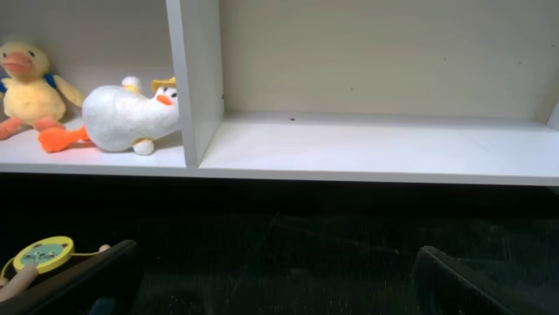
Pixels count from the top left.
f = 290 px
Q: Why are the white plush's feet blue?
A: They aren't blue; they're orange.
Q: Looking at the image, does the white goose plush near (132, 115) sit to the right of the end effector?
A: no
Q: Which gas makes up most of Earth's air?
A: Nitrogen.
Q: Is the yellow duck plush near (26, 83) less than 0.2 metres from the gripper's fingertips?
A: no
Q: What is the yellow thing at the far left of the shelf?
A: A plush duck.
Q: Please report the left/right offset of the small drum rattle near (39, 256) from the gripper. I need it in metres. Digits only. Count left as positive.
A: 0.247
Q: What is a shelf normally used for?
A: Storing or displaying things.
